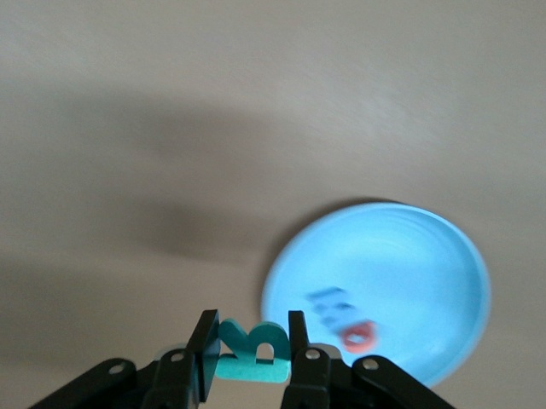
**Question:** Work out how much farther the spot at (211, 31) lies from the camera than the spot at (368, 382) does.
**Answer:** 15.2 centimetres.

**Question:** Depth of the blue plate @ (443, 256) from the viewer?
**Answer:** 29.6 centimetres.

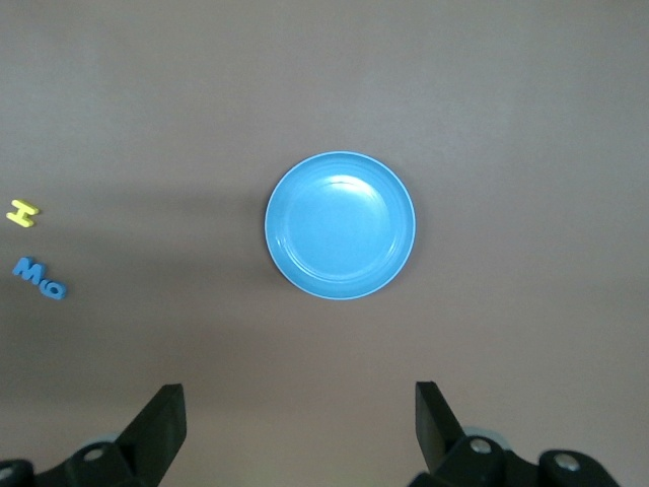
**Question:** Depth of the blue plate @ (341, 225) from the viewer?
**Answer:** 53.1 centimetres.

